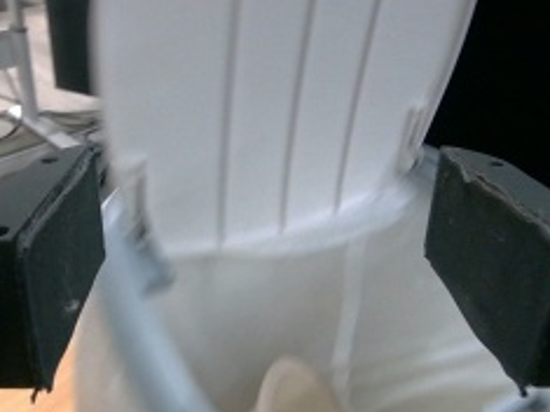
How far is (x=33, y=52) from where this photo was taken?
2.362 metres

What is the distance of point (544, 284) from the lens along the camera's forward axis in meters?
0.079

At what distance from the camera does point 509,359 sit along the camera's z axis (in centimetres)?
8.7

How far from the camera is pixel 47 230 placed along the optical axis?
0.255 feet

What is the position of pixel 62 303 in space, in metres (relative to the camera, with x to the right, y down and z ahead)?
(-0.036, 0.016, 0.084)

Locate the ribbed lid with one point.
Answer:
(289,57)

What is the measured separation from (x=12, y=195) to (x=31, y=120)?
210.2 cm

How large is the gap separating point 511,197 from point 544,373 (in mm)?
28

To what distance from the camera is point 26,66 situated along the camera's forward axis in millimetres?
1815

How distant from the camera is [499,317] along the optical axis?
89 millimetres

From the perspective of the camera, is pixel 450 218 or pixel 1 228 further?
pixel 450 218

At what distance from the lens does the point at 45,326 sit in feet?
0.254

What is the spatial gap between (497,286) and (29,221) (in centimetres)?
7.7

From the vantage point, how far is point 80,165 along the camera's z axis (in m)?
0.094

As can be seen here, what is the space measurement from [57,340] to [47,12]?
81.31 inches

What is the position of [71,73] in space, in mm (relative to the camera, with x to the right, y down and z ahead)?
(-808, -524, 1938)
